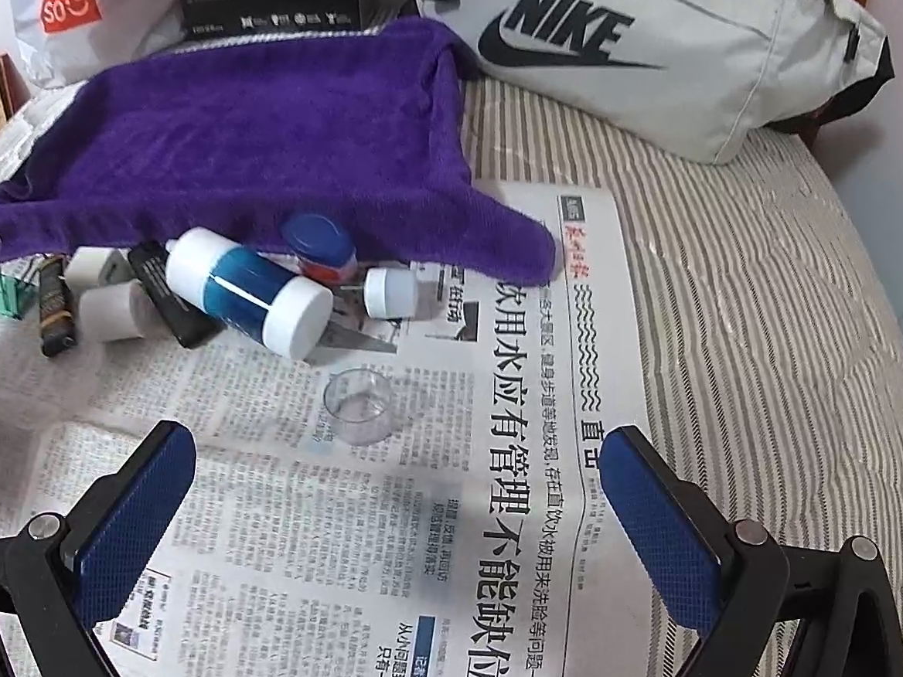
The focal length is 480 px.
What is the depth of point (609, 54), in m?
0.28
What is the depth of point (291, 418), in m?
0.19
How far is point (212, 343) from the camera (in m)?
0.22
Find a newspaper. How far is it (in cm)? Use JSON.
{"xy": [437, 596], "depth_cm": 14.7}
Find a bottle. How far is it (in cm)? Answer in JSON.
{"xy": [283, 310], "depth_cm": 19.1}
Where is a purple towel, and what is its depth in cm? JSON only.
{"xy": [343, 128], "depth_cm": 31.8}
